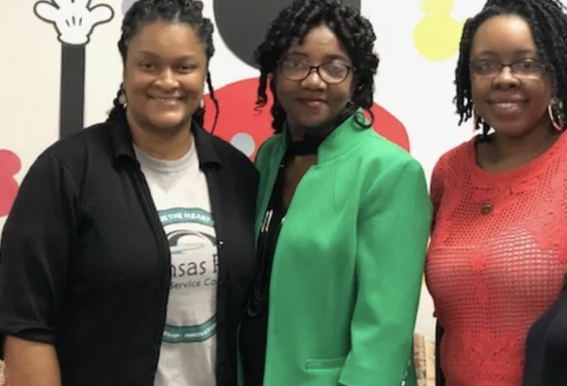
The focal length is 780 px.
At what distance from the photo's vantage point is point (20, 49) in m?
2.49

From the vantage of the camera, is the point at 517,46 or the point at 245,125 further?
the point at 245,125

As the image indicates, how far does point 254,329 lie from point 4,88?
1.36 m

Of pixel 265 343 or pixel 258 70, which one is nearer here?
pixel 265 343

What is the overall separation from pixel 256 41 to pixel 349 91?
2.90 ft

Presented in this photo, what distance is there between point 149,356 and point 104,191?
1.07 feet

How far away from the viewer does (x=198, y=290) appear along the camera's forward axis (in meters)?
1.53

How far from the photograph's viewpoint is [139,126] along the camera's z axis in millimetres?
1592

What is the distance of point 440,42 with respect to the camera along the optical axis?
2454 mm

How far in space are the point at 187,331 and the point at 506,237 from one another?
65 cm

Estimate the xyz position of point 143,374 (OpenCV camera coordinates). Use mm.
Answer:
(-265, 344, 1479)

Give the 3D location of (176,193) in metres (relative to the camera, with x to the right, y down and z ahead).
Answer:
(-0.21, 0.00, 1.57)

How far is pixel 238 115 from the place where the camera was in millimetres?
2513

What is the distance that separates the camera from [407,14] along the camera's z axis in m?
2.45

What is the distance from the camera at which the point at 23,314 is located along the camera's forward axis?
1413mm

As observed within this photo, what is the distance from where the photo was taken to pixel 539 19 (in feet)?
5.24

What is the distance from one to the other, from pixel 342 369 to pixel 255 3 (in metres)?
1.36

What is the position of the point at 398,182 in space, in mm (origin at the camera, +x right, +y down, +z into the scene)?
(225, -21, 1518)

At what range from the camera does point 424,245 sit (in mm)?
1550

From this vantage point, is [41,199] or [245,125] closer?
[41,199]

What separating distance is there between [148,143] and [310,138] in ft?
1.13
